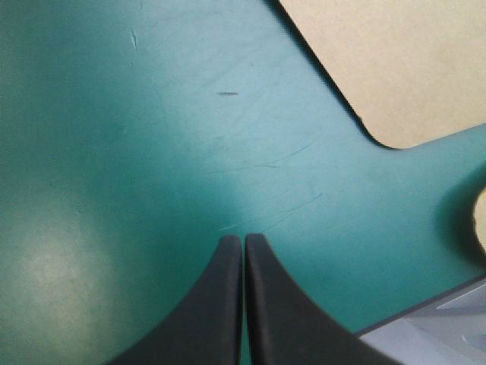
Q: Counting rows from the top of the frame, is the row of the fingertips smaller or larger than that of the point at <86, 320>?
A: smaller
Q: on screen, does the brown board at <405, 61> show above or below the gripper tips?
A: above
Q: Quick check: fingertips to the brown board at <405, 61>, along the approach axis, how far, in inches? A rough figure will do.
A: 4 in
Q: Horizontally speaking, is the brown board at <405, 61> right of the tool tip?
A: yes
